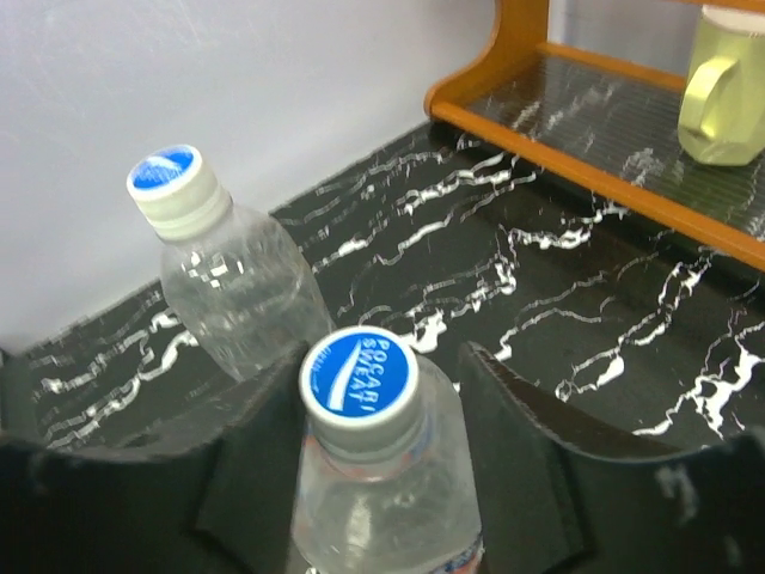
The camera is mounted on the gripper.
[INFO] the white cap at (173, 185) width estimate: 29 mm
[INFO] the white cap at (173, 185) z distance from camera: 164 mm
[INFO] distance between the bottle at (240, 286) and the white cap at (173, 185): 49 mm
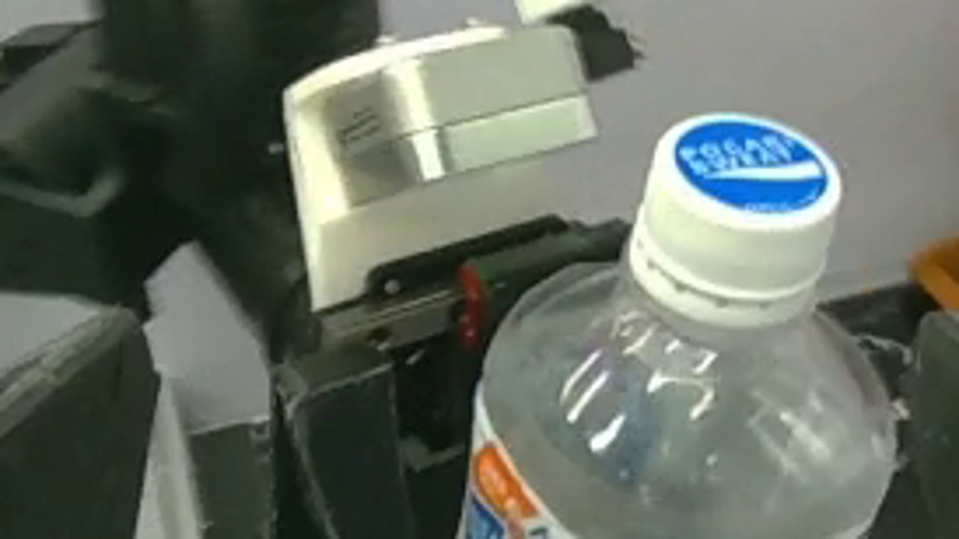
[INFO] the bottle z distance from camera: 216 mm
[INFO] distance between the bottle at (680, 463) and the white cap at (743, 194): 45 mm
